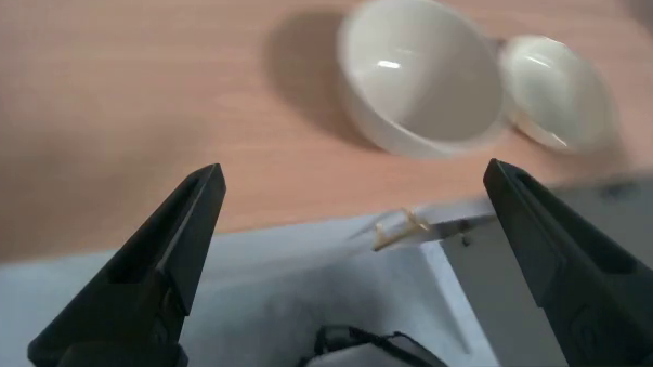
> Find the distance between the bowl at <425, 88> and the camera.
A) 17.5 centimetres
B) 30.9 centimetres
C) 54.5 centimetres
B
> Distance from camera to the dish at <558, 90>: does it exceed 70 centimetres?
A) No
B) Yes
A
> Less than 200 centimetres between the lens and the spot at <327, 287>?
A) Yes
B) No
A
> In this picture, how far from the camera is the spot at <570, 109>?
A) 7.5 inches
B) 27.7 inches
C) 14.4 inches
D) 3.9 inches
C
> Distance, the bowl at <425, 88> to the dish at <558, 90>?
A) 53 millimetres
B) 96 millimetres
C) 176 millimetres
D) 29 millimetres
C
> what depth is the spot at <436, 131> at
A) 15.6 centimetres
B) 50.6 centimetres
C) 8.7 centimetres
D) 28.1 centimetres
D
